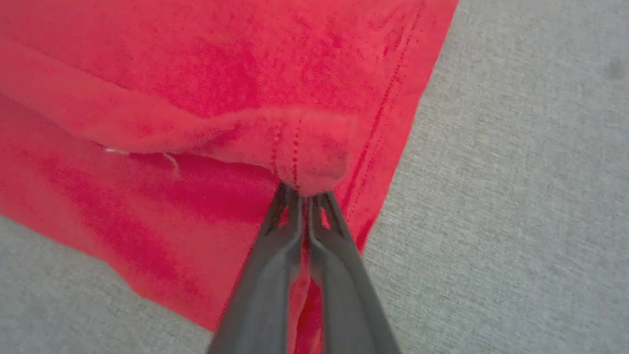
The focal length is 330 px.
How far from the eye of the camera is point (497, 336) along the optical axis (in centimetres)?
14.4

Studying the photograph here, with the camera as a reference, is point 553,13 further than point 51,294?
Yes

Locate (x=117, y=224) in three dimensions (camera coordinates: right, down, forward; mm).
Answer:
(-90, 22, 147)

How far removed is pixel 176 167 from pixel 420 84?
0.423ft

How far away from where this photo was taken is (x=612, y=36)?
200 millimetres

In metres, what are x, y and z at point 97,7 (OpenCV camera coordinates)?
(-0.132, -0.103, 0.185)

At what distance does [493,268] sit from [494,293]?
1.0 cm

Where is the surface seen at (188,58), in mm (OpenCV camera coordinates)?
(-68, -65, 174)

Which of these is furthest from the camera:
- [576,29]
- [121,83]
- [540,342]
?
[576,29]

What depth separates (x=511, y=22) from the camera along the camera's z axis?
198 millimetres

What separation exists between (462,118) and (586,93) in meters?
0.074

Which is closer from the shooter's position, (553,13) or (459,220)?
(459,220)

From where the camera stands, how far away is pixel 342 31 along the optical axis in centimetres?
17.6

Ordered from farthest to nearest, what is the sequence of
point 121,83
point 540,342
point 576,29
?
point 576,29, point 121,83, point 540,342

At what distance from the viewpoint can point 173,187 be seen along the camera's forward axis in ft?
0.490

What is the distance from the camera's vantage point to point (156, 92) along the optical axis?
0.166 metres

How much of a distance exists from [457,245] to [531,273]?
0.109 feet

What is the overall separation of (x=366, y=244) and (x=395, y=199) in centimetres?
2.5

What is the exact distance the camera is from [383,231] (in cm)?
15.4

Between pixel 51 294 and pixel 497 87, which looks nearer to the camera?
pixel 51 294

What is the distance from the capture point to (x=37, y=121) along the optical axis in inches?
6.28

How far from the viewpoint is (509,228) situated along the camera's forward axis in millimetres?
157
